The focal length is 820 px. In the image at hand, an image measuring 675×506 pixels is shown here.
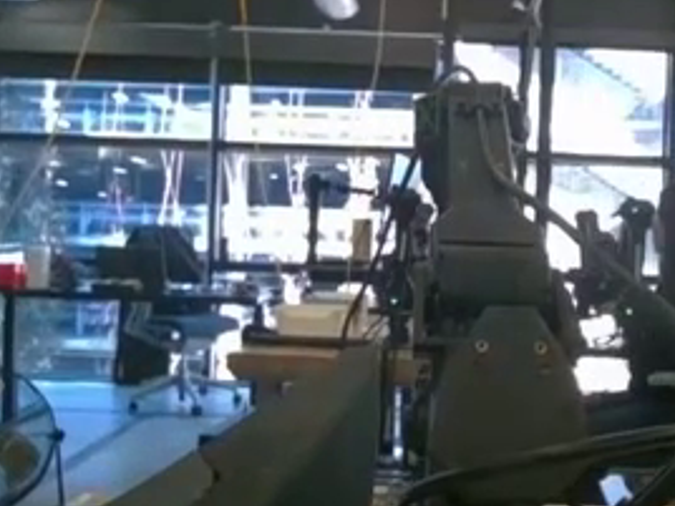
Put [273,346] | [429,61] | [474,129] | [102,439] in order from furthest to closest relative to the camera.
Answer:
[429,61]
[102,439]
[273,346]
[474,129]

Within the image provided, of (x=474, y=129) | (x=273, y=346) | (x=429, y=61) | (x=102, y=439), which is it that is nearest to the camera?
(x=474, y=129)

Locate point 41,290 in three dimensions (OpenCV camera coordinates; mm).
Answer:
(-1441, 186, 4363)

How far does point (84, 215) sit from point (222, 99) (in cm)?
101.9

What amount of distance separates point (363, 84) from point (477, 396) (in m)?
4.46

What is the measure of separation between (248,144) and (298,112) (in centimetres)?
33.9

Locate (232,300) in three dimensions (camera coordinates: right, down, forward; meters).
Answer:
(-0.523, 0.248, 4.422)

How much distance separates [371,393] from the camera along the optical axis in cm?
9.4

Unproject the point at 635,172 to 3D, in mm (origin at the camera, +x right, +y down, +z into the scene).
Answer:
(1683, -456, 4405)

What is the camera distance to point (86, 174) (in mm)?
4912

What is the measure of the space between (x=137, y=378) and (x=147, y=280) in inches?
21.56

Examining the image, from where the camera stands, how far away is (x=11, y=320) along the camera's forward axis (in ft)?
14.65

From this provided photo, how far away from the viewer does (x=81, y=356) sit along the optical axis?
461.1 centimetres

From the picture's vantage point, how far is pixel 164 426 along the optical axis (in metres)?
4.26

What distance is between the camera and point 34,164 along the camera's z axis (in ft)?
16.29

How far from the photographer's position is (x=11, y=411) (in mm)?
3430

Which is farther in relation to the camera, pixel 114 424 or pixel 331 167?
pixel 331 167

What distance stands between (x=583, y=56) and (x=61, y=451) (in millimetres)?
3303

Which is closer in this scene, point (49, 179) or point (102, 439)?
point (102, 439)

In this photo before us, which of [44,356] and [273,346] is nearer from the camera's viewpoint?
[273,346]

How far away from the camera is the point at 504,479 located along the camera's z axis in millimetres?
307

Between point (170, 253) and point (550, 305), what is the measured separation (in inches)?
165.05

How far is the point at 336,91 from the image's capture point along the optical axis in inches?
184.50
